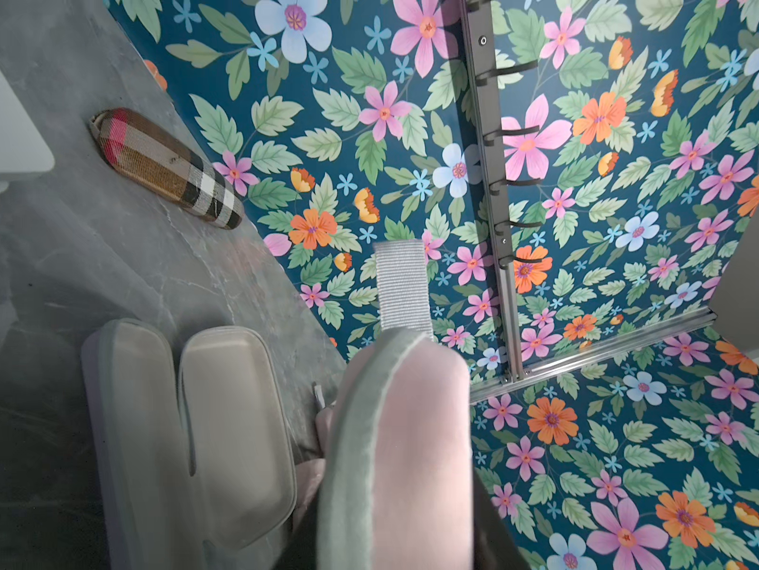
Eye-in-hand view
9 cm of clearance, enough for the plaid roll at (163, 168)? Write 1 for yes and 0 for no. 1
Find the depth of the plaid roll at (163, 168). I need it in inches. About 11.5 in.
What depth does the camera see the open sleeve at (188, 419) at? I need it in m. The open sleeve at (188, 419) sits about 0.271 m away.
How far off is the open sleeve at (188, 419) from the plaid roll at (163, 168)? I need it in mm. I'd say 212 mm.
